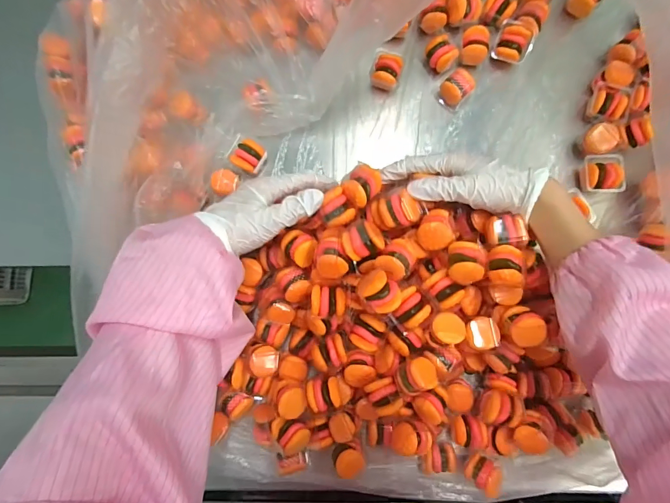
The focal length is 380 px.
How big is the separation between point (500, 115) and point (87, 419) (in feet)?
1.54

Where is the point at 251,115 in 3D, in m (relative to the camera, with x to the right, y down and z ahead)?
(-0.093, -0.152, 0.421)

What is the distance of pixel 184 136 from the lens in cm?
38.5

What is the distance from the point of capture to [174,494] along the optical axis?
23.9 cm

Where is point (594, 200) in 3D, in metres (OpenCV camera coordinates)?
(0.289, -0.057, 0.420)

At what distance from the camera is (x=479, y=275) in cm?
31.7

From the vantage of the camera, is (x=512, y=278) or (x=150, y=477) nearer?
(x=150, y=477)

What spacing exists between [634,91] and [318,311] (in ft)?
1.32

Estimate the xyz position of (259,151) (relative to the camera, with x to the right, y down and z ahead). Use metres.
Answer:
(-0.082, -0.108, 0.409)

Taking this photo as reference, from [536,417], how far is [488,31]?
40.4 cm

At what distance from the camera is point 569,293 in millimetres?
287

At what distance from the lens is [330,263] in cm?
32.8

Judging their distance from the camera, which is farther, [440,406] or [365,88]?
[365,88]

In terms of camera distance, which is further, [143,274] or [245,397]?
[245,397]

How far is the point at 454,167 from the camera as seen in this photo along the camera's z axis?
1.115ft

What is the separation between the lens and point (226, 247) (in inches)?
12.27

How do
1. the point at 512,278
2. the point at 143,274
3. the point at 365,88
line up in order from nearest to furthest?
the point at 143,274
the point at 512,278
the point at 365,88

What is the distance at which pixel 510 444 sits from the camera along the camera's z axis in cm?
36.0

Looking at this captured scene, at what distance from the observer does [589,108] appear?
41.1 cm

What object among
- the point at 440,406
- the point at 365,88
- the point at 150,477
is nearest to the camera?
the point at 150,477

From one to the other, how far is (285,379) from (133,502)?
160mm

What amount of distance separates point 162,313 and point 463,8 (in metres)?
0.43
